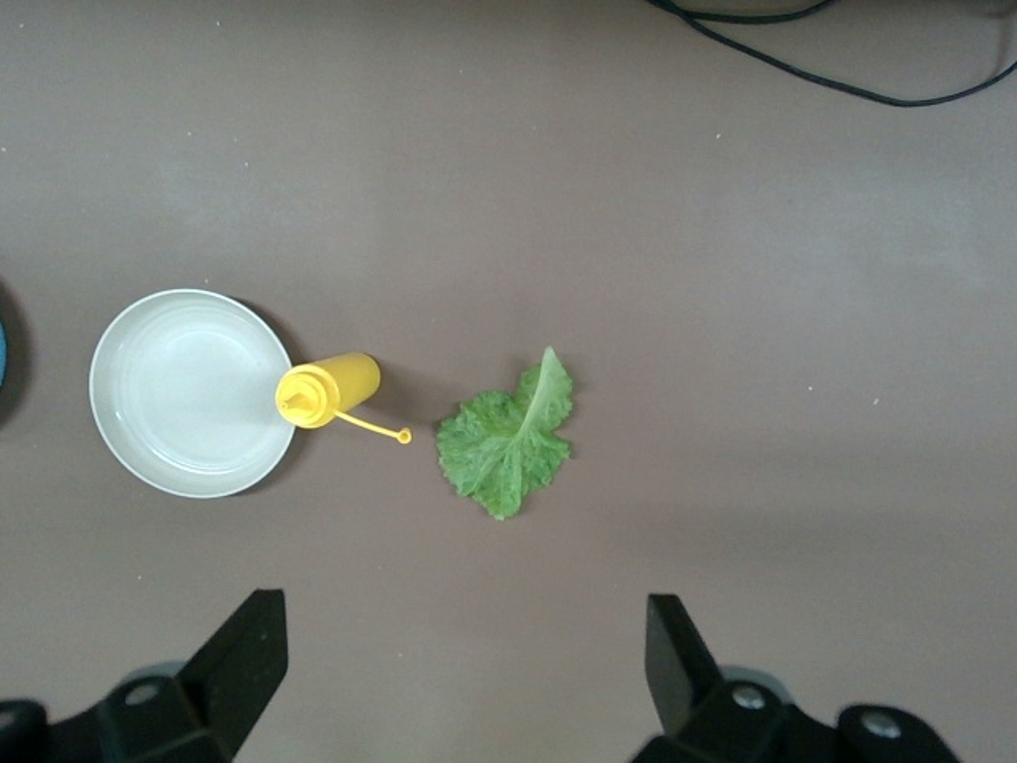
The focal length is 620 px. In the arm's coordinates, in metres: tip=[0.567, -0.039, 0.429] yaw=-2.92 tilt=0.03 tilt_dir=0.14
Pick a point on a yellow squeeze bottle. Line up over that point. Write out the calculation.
Yellow squeeze bottle: at (315, 393)
Spot straight below the gripper: (509, 395)
Gap right in the image ≈ -0.135 m
Gap up in the image ≈ 0.023 m
Image right, in the arm's axes = (cos(yaw), sin(yaw)) = (cos(-2.92), sin(-2.92)) = (-0.976, -0.220)
Image up, in the arm's axes = (-sin(yaw), cos(yaw)) = (0.220, -0.976)
Move = gap right × image right + gap up × image up = -0.135 × (-0.976, -0.220) + 0.023 × (0.220, -0.976) = (0.137, 0.007) m
Target = tip + move = (0.567, -0.039) + (0.137, 0.007) = (0.704, -0.032) m
Length of the move = √(0.137² + 0.007²) = 0.137 m
Lined up before moving (within 0.02 m)? 0.137 ≥ 0.02, so no
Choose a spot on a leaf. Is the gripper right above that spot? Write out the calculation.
Leaf: at (502, 452)
Spot straight below the gripper: (509, 395)
Gap right in the image ≈ -0.007 m
Gap up in the image ≈ -0.052 m
Image right, in the arm's axes = (cos(yaw), sin(yaw)) = (cos(-2.92), sin(-2.92)) = (-0.976, -0.220)
Image up, in the arm's axes = (-sin(yaw), cos(yaw)) = (0.220, -0.976)
Move = gap right × image right + gap up × image up = -0.007 × (-0.976, -0.220) + (-0.052) × (0.220, -0.976) = (-0.005, 0.052) m
Target = tip + move = (0.567, -0.039) + (-0.005, 0.052) = (0.562, 0.013) m
Length of the move = √((-0.005)² + 0.052²) = 0.052 m
Lined up (within 0.02 m)? 0.052 ≥ 0.02, so no
